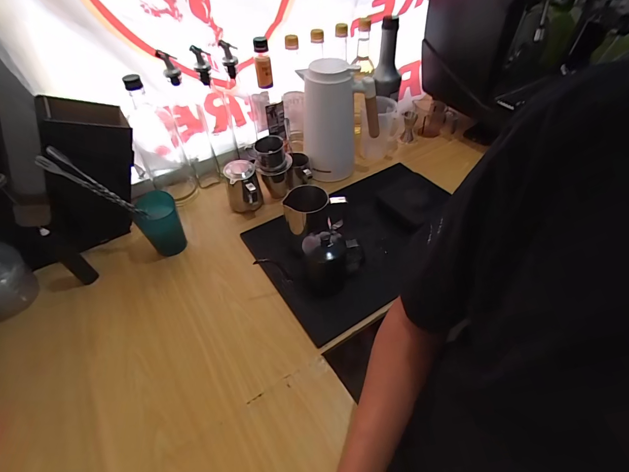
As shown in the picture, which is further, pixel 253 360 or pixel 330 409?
pixel 253 360

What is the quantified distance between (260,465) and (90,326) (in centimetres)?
37.5

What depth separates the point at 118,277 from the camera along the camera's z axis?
63.1 centimetres

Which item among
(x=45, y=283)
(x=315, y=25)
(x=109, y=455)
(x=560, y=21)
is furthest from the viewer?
(x=560, y=21)

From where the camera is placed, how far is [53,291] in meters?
0.606

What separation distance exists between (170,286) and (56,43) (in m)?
0.438

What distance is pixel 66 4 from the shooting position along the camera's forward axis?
1.667ft

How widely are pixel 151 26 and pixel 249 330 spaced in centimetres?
60.7

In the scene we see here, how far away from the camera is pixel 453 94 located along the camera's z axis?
35.46 inches

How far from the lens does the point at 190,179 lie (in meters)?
0.766

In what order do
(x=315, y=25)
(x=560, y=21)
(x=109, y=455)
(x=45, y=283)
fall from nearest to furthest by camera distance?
(x=109, y=455) → (x=45, y=283) → (x=315, y=25) → (x=560, y=21)

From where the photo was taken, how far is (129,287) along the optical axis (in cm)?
61.5

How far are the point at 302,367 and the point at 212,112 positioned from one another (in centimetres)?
57.6

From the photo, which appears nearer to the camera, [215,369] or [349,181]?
[215,369]

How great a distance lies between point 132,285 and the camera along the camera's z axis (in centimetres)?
61.6

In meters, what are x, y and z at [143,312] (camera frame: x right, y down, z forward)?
(-0.299, 0.133, 0.582)

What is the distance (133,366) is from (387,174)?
0.650 meters

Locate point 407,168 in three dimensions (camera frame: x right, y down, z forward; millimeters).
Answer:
(232, -168, 810)

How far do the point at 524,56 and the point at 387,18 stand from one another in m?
0.416

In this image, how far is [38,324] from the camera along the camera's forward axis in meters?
0.575

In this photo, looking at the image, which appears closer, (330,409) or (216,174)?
(330,409)

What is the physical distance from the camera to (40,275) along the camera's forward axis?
613mm

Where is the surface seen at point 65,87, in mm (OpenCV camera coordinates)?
(-451, -269, 612)
